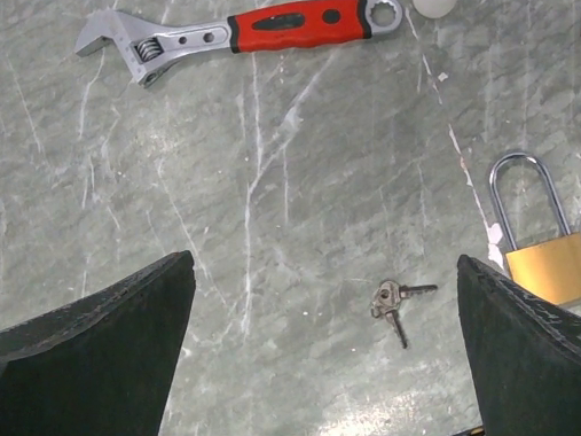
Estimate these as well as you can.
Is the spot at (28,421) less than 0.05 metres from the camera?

No.

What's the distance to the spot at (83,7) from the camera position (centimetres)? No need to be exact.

42 centimetres.

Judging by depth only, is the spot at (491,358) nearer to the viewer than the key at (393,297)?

Yes.

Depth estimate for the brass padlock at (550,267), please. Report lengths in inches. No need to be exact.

13 inches.

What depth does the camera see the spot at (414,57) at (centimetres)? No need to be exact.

37 centimetres.

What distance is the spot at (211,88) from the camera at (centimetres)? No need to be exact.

40 centimetres.

